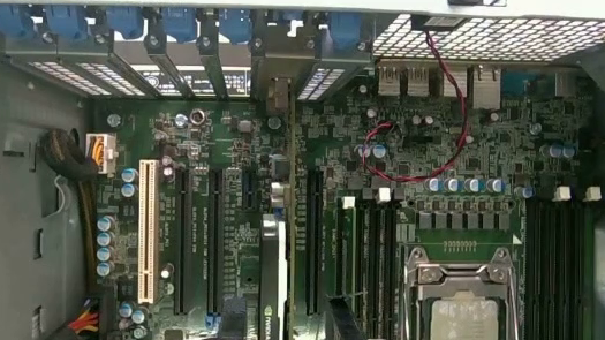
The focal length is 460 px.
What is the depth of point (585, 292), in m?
0.29
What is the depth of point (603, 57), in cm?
22.8
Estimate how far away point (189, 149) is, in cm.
28.5
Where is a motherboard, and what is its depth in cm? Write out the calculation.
Pixel: (239, 210)
Edge pixels: (99, 280), (583, 225)
Size in pixels = √((583 - 99)² + (280 - 225)²) = 487 px
Actual size ≈ 31.1 cm
Depth = focal length · actual size / size in pixels = 460 · 31.1 / 487 = 29.4 cm
